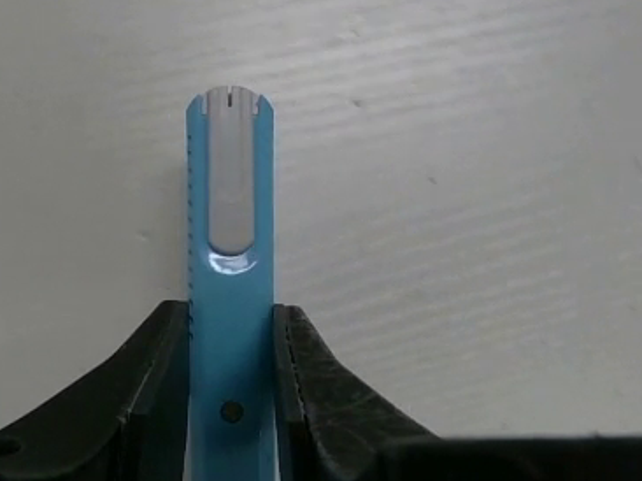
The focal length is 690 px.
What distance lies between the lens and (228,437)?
13.8 cm

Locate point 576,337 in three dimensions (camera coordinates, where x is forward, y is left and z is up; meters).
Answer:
(0.182, -0.065, -0.025)

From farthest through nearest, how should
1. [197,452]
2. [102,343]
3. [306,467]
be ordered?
[102,343], [197,452], [306,467]

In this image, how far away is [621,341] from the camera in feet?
0.601

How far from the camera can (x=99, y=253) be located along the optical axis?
6.67 inches

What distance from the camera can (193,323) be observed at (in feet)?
0.459

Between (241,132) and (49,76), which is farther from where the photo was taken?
(49,76)

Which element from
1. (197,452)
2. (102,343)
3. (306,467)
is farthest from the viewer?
(102,343)

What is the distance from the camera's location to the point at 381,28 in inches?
7.07

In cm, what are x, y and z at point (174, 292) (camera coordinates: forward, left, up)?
(17.1, 3.7, -1.3)

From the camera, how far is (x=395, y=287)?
0.177 m

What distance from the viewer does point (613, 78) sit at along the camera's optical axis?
0.609ft

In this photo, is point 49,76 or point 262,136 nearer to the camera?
point 262,136

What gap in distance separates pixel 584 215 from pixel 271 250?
0.088 metres

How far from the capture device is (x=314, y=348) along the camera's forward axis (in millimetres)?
114

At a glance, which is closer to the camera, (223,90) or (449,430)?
(223,90)

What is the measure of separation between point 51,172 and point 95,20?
4.1 centimetres

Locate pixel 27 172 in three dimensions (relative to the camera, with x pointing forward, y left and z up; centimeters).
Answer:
(16.8, 7.5, 1.7)

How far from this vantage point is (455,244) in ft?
0.589

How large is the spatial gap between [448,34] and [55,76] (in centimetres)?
10.2

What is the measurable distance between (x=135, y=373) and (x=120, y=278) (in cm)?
7.5
